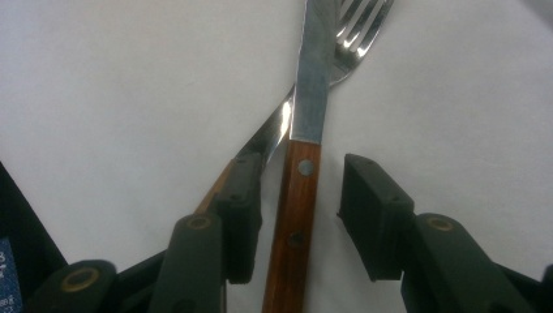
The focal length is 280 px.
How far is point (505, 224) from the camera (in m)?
0.110
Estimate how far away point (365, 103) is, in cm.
11.8
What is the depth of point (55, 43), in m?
0.133
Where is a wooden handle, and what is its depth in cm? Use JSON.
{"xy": [287, 275], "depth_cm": 10.5}
